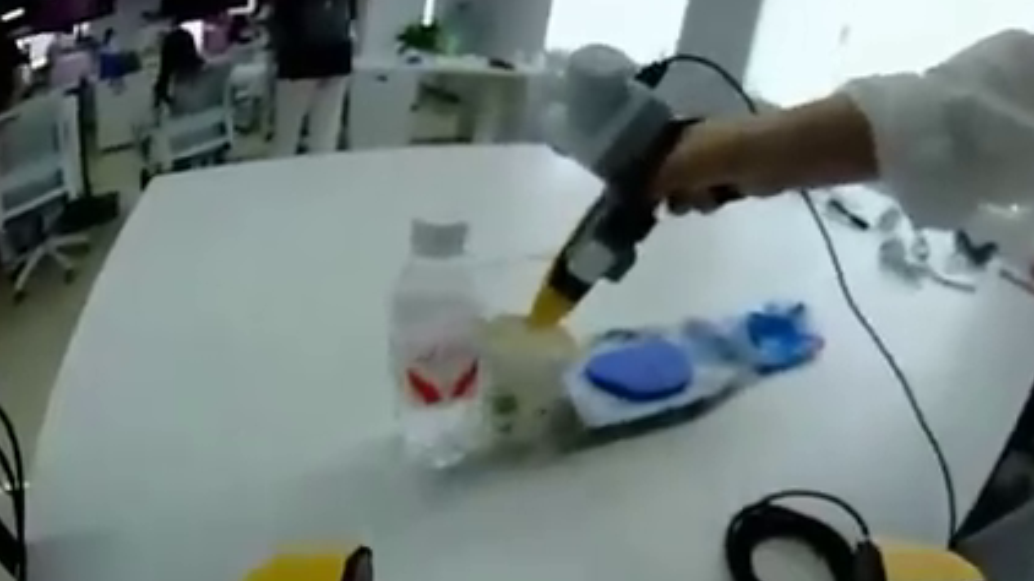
If a point cloud filter discards everything nearer than a cutoff distance, which of the blue round disc or the bottle at (x=434, y=312) could survive while the other is cut?

The blue round disc

If the image is turned a quarter turn clockwise, does the blue round disc end up higher or lower than the bottle at (x=434, y=312)?

Lower

To slide the bottle at (x=434, y=312) until it touches the blue round disc, which way, right or left, must the bottle at (x=434, y=312) be pushed as seen in the image?

Right

If a sensor reports each object's distance from the lens in meters, which reading would be lower, the bottle at (x=434, y=312) or the blue round disc?

The bottle

